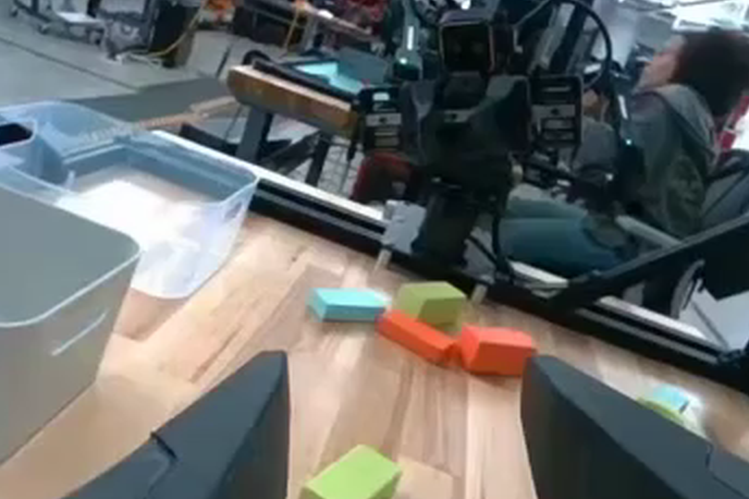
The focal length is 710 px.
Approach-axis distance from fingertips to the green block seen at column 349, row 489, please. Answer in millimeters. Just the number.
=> 200
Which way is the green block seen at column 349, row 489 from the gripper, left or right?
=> left
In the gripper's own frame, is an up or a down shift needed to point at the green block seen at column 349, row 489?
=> down
